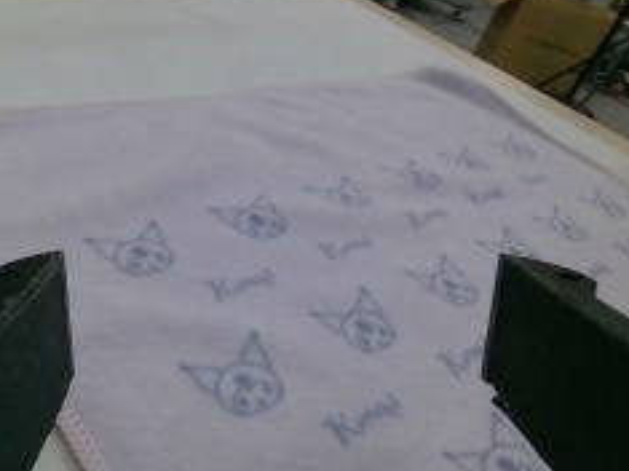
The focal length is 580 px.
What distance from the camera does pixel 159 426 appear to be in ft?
0.491

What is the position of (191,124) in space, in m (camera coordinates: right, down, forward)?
(-0.061, -0.055, 0.283)

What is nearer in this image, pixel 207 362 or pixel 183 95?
pixel 207 362

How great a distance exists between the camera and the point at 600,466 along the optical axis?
0.256ft

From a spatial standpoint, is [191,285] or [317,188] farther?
[317,188]

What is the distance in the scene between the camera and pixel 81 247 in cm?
19.1

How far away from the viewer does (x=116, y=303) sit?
0.178 metres

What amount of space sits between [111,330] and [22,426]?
0.330 feet

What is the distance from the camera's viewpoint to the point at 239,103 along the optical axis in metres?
0.317

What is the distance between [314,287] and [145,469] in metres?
0.097

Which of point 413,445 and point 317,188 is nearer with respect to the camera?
point 413,445

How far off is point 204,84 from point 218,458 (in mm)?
228

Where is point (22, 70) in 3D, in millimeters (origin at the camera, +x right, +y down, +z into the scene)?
(-144, -82, 271)

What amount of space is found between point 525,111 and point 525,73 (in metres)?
2.475

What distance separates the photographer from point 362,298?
22.2cm

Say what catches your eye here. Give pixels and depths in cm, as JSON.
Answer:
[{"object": "stitched hem", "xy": [97, 453], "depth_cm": 13.7}]

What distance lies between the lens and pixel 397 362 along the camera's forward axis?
202 mm

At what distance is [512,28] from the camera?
264.2 centimetres
